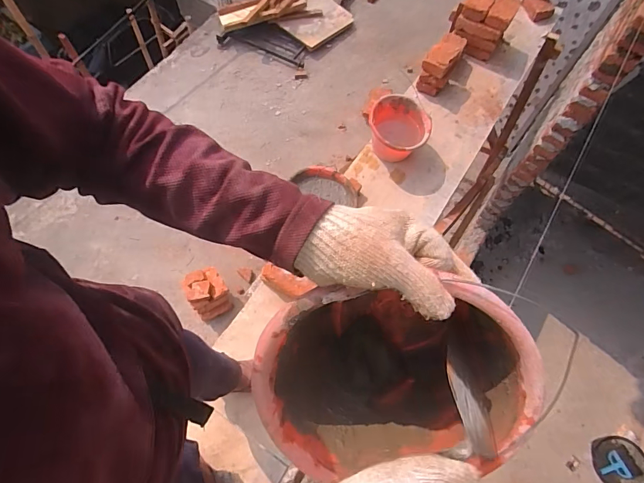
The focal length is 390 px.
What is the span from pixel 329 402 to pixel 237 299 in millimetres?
2227

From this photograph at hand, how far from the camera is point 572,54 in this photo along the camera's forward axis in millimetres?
2255

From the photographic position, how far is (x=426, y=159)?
5.132 feet

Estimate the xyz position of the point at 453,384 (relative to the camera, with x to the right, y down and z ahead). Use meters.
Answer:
(0.106, 0.115, 0.318)

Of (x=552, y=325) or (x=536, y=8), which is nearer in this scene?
(x=536, y=8)

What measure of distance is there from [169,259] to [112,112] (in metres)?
2.593

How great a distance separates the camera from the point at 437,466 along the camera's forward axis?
0.286m

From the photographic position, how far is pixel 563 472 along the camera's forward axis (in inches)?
83.89

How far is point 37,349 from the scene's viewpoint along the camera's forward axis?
7.68 inches

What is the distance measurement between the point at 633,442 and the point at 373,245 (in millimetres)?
2743

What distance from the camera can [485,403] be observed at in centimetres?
38.2

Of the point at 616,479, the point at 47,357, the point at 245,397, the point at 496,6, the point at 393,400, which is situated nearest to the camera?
the point at 47,357

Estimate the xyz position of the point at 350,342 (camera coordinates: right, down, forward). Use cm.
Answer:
(3.6, 12.8, 49.9)

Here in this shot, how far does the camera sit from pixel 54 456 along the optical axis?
19.8 cm

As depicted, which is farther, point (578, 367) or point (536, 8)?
point (578, 367)

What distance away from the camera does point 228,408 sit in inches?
46.79

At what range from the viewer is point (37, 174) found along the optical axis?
28.4cm

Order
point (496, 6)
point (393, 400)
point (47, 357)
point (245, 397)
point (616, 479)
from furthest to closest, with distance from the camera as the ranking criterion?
point (616, 479) > point (496, 6) > point (245, 397) > point (393, 400) > point (47, 357)

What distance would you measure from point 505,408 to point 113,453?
32.5 cm

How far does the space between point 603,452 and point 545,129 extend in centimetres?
178.7

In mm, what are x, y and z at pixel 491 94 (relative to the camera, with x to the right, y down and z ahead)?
(742, -647, 1727)

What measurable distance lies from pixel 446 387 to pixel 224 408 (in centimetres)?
90.7

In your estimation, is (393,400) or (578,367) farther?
(578,367)
